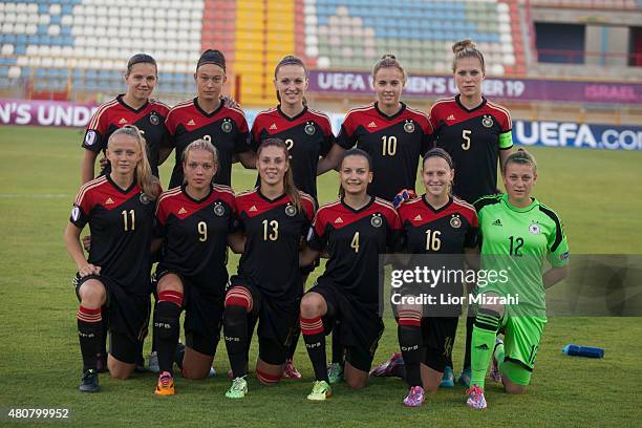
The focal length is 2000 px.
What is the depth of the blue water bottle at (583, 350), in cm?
1274.2
